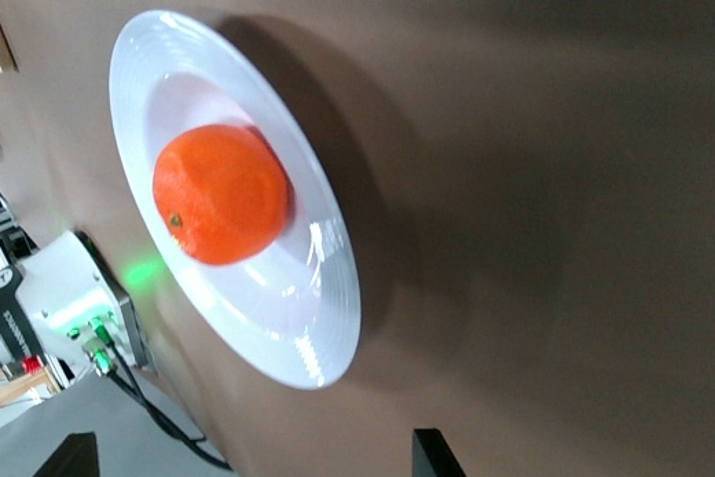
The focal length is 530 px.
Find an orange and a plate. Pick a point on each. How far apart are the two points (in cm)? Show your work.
Orange: at (220, 186), depth ~ 25.3 cm
Plate: at (283, 304), depth ~ 32.4 cm
Gap across the image ~ 7.0 cm
Depth gap = 32.4 - 25.3 = 7.1 cm
Straight-line distance = sqrt(gap across the image**2 + depth gap**2) = sqrt(7.0**2 + 7.1**2) = 10.0 cm
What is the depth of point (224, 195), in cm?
25.4
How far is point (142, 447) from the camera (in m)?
0.744
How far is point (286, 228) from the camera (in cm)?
29.2
